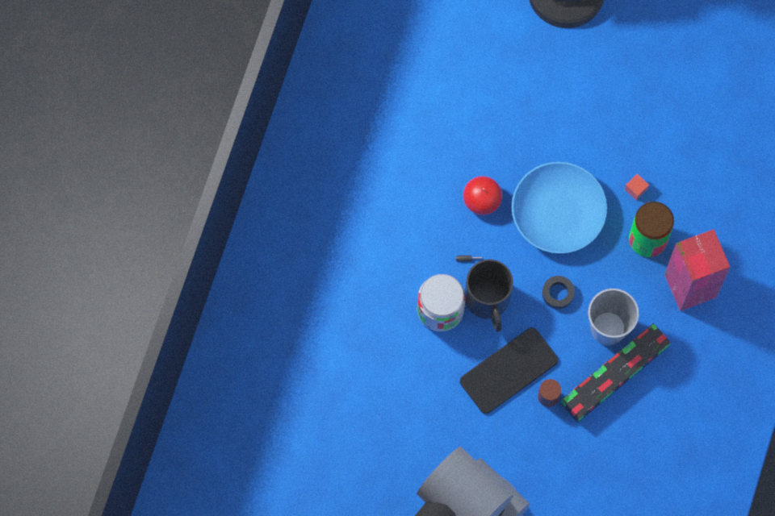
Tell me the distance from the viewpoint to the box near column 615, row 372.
~527 cm
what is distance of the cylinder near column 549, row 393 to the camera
~525 cm
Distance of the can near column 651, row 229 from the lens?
~525 cm
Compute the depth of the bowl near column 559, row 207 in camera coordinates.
~538 cm
